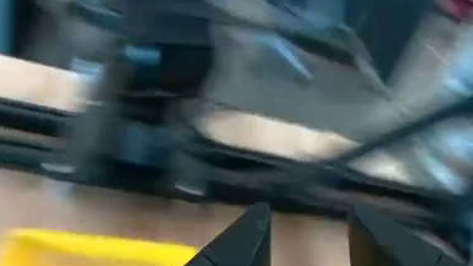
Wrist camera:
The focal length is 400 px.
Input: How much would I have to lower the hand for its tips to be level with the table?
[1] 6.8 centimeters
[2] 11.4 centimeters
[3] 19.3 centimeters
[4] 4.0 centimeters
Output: 3
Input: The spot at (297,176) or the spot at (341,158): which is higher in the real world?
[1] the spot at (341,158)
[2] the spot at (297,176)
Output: 1
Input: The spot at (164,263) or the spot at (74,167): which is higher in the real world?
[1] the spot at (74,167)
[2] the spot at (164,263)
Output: 2
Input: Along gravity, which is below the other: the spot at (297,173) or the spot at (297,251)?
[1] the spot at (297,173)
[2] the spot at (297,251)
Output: 2
